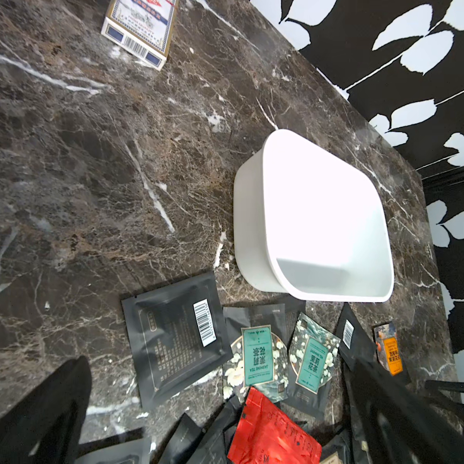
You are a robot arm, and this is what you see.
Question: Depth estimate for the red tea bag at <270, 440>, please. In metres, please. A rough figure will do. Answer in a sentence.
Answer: Its depth is about 0.23 metres.

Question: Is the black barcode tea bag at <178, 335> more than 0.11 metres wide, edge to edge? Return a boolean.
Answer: False

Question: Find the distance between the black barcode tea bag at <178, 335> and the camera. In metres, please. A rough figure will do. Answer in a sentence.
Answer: The depth is 0.22 metres.

